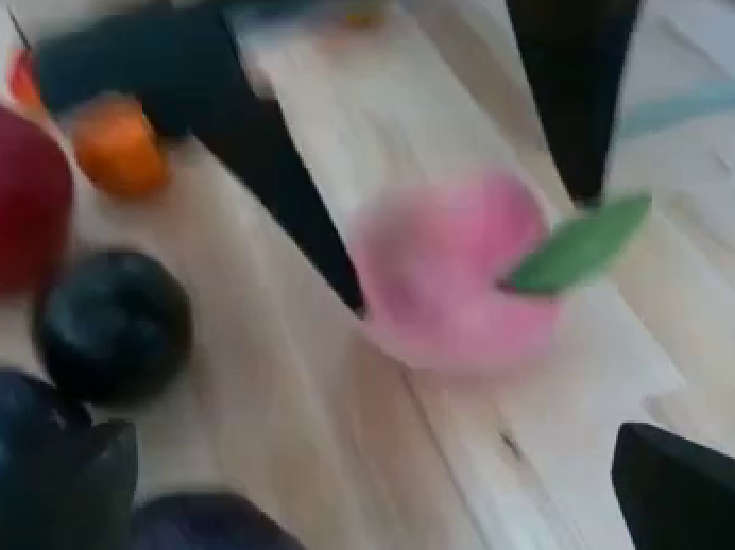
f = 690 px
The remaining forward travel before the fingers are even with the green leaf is 116 millimetres.
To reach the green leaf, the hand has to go right.
